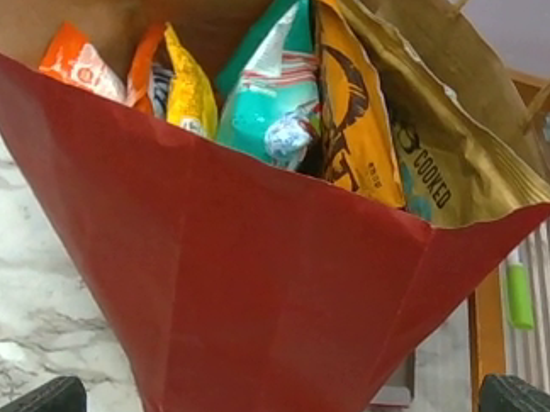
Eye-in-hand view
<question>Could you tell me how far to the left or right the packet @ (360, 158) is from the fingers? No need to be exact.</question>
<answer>3 cm right</answer>
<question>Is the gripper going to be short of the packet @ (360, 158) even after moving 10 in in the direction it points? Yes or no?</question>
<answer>no</answer>
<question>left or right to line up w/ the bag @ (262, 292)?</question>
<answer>left</answer>
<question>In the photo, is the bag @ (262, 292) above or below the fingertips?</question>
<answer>above</answer>
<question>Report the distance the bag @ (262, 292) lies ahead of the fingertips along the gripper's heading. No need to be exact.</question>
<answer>13 cm</answer>
